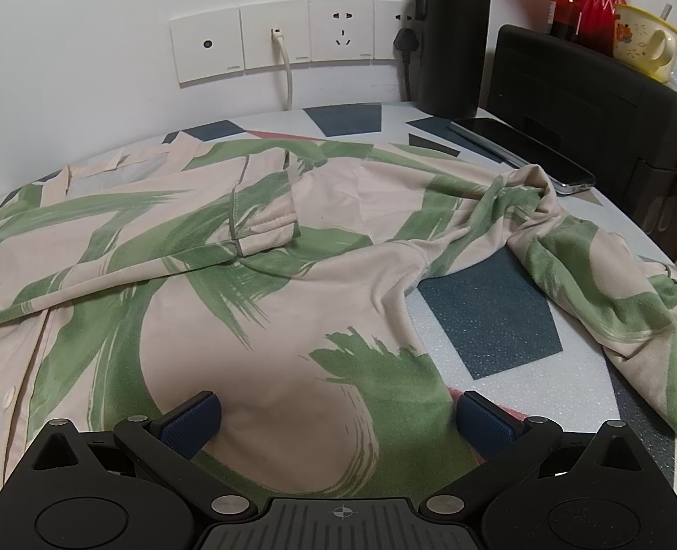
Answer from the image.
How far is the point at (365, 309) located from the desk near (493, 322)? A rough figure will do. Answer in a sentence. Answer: In the real scene, the point at (365, 309) and the desk near (493, 322) are separated by 3 inches, point to point.
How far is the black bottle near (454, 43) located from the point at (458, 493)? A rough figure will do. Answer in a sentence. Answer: In the real scene, the black bottle near (454, 43) and the point at (458, 493) are separated by 19 inches, point to point.
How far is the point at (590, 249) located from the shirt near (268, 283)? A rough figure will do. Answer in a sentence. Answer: In the real scene, the point at (590, 249) and the shirt near (268, 283) are separated by 8 inches, point to point.
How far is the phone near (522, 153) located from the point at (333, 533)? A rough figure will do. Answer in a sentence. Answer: In the real scene, the phone near (522, 153) and the point at (333, 533) are separated by 15 inches, point to point.
